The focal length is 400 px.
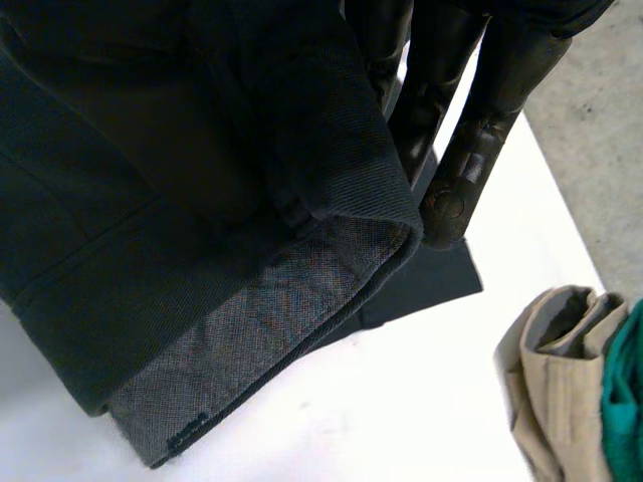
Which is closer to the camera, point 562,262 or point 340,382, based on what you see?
point 340,382

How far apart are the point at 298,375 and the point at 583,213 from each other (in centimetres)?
59.7

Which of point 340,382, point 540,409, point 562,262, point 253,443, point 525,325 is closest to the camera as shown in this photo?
point 253,443

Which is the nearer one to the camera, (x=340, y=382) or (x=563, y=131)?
(x=340, y=382)

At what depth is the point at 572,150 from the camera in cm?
59.5

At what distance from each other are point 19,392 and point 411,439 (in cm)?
19.4

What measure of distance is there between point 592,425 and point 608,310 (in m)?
0.150

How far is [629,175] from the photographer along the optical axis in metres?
0.556

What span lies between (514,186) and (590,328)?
19.8cm

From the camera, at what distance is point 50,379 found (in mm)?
130

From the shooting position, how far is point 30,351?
0.423 feet

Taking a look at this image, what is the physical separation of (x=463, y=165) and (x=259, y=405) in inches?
5.16

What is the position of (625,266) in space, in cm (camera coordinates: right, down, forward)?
(45.9, 4.3, 58.5)

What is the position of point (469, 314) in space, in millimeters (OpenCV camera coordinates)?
(120, 61, 312)

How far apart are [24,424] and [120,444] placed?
30 millimetres

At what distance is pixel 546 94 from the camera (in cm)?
59.9

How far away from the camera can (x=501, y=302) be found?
1.164 ft

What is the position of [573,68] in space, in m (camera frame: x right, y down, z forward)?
(0.370, -0.245, 0.568)

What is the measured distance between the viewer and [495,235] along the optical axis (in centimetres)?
39.1

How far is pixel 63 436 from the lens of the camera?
0.419 feet

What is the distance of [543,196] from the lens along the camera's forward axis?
1.780ft

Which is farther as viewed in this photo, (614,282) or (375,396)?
(614,282)

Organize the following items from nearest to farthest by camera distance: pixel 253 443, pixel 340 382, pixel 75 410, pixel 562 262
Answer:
1. pixel 75 410
2. pixel 253 443
3. pixel 340 382
4. pixel 562 262
